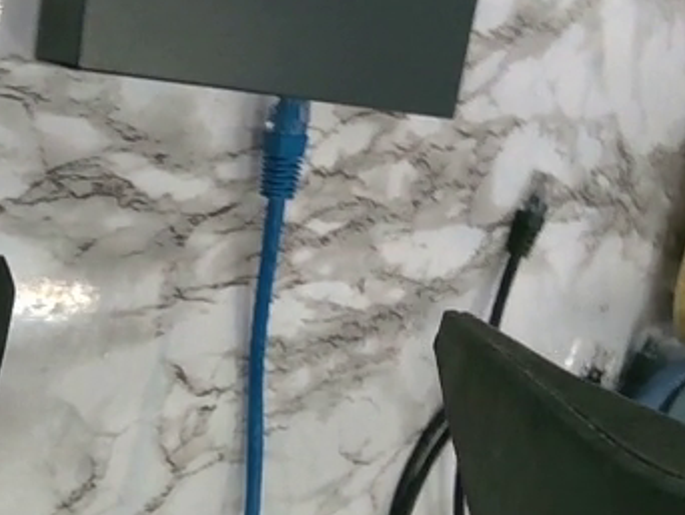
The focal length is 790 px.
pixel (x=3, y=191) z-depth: 203mm
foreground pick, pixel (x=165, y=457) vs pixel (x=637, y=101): pixel (x=165, y=457)
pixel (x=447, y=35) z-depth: 283mm
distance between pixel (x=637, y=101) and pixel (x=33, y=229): 369mm
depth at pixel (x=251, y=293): 282mm
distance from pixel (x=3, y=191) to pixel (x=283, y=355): 135mm
